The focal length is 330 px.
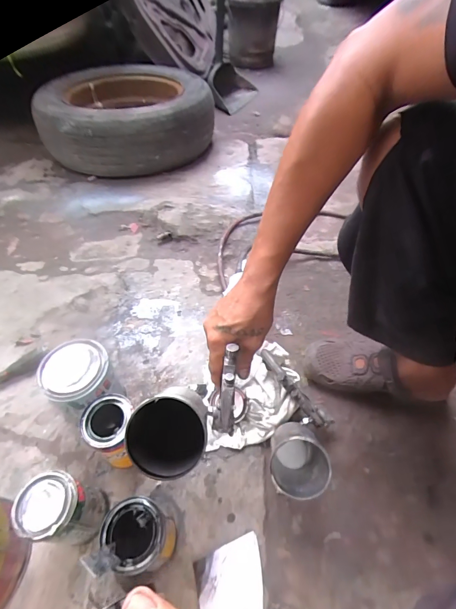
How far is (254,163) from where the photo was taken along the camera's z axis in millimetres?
1125

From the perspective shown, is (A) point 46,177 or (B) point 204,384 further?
(A) point 46,177

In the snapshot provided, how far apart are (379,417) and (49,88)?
4.263 feet

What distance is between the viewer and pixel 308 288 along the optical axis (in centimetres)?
77.9

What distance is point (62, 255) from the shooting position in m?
0.865

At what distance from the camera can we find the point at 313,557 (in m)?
0.470

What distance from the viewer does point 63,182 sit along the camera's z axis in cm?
107.3

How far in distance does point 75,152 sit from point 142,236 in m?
0.357

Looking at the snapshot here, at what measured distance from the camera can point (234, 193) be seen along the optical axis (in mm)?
1000

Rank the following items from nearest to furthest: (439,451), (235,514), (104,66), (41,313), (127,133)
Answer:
1. (235,514)
2. (439,451)
3. (41,313)
4. (127,133)
5. (104,66)

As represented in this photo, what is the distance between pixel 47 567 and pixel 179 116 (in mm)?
1073

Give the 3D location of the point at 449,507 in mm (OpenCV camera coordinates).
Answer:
(353, 322, 525)

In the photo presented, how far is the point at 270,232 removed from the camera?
37.2cm

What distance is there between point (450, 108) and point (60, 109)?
41.10 inches

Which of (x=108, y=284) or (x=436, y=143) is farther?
(x=108, y=284)

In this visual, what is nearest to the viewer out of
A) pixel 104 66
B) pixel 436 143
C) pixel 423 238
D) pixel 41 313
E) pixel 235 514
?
pixel 436 143

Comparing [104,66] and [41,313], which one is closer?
[41,313]

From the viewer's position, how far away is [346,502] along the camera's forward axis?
1.693ft

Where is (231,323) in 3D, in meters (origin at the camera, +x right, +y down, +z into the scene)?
(0.004, 0.023, 0.402)

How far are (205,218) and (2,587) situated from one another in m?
0.778

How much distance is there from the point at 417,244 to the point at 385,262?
0.043m

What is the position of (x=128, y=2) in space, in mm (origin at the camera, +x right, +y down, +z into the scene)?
(-372, -1127, 1236)

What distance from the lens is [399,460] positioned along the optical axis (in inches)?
22.24
